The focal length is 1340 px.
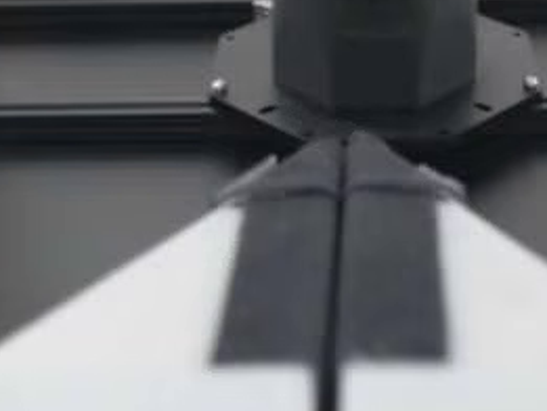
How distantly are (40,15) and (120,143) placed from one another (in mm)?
201

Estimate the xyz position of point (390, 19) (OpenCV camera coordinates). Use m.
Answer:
(0.063, -0.100, 0.718)

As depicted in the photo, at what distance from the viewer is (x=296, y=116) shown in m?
0.747

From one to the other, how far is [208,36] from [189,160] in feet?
0.597

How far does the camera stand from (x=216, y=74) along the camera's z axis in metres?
0.800

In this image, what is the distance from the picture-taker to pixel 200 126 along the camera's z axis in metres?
0.791

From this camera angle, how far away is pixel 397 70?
733 millimetres

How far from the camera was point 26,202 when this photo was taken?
2.440ft

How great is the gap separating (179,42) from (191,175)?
19.4 cm

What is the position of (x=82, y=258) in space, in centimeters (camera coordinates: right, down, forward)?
(-9.8, 2.7, 69.2)

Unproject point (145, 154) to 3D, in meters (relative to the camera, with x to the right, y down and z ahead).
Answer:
(-0.075, -0.030, 0.785)

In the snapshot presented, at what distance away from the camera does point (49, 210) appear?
736 mm

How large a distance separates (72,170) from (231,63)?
0.118 meters

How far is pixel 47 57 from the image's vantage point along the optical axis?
0.914m

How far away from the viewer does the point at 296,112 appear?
750 millimetres

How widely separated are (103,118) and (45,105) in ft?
0.126

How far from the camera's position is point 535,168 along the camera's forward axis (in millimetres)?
753
